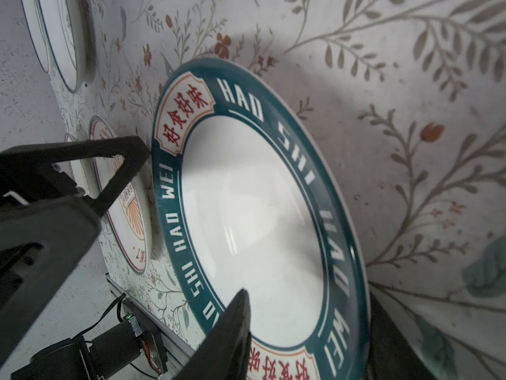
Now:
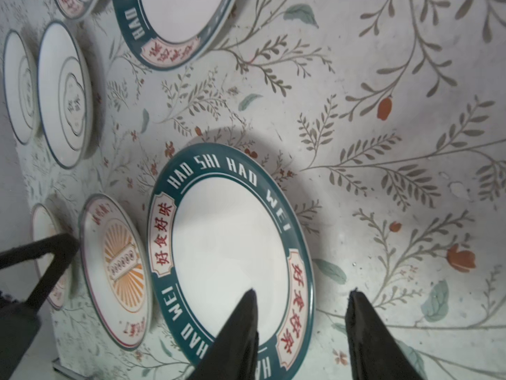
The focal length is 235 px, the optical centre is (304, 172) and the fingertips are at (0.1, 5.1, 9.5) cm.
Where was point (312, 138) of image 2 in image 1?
out of view
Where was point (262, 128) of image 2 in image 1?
out of view
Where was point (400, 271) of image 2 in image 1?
[432, 211]
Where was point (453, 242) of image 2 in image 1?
out of view
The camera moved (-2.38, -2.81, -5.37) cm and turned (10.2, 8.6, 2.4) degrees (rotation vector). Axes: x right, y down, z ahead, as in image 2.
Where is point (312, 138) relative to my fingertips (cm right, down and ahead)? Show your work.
Match in image 1: out of view, so can't triangulate
Depth by eye ≈ 15.4 cm
Right of the camera = (x − centre x) × depth / focal length = (312 − 304) × 15.4 / 235 = 0.5 cm
Down from the camera = (y − centre y) × depth / focal length = (138 − 172) × 15.4 / 235 = -2.2 cm
Offset = (right, down, depth) − fingertips = (0.5, -2.2, 15.4) − (0.1, 5.1, 9.5) = (0.4, -7.3, 5.9) cm
Between the fingers? no
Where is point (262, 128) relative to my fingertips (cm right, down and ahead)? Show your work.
Match in image 1: out of view, so can't triangulate
Depth by eye ≈ 17.4 cm
Right of the camera ≈ -3.1 cm
Down from the camera ≈ -3.1 cm
Offset = (right, down, depth) − fingertips = (-3.1, -3.1, 17.4) − (0.1, 5.1, 9.5) = (-3.2, -8.2, 7.9) cm
Between the fingers? no
